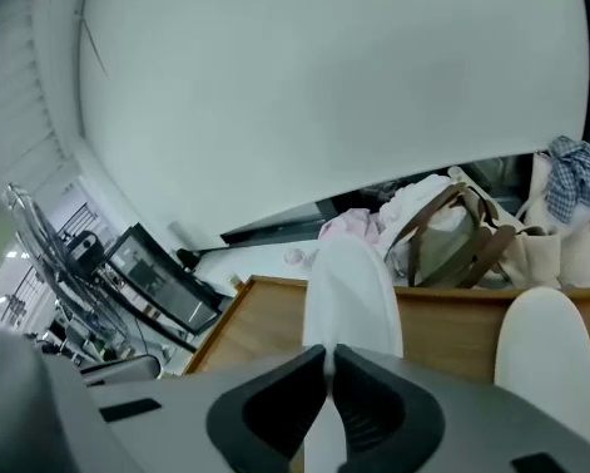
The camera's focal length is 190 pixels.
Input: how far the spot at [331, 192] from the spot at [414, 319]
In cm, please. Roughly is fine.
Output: roughly 52 centimeters
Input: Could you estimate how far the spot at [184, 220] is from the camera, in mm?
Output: Depth: 1284 millimeters.
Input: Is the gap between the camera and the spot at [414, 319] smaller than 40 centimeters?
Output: Yep
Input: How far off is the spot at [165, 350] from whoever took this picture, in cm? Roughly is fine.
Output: The depth is 171 centimeters.
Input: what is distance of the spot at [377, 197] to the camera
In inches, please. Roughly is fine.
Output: 30 inches, roughly.
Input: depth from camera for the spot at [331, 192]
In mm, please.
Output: Close to 631 millimeters.
